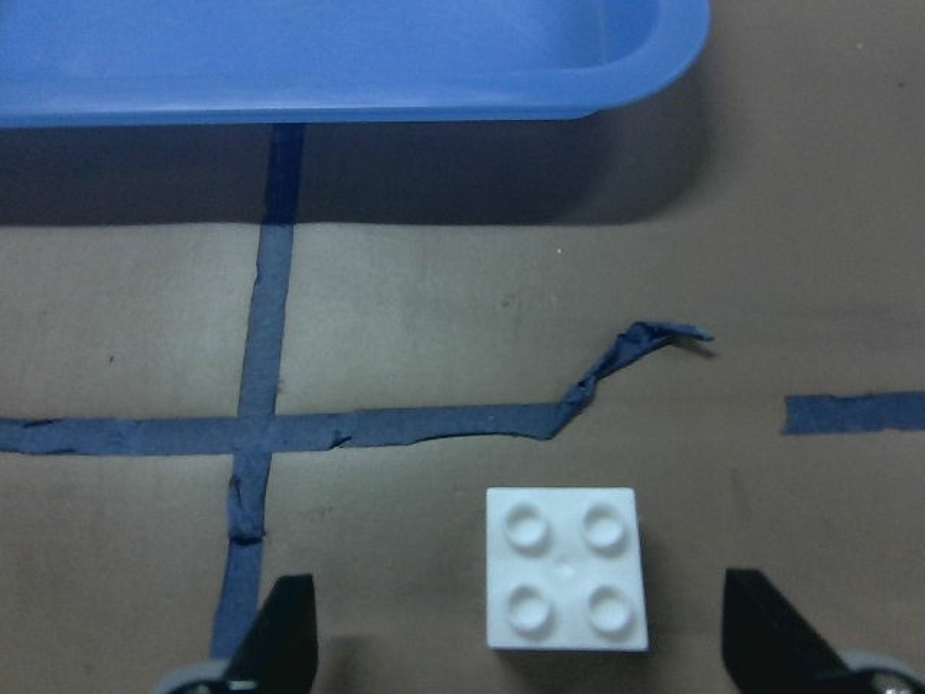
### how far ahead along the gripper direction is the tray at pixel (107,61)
The tray at pixel (107,61) is 8.8 cm ahead.

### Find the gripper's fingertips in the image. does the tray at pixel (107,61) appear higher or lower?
The tray at pixel (107,61) is higher in the image.

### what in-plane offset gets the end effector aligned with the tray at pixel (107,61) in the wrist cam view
13.6 cm left and 14.8 cm up.

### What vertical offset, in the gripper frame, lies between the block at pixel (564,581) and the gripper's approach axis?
Move 1.2 cm up.

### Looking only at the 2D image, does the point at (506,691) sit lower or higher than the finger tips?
In the 2D image, the point at (506,691) appears lower than the finger tips.

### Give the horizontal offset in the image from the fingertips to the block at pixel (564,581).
It comes to 0.9 cm right.

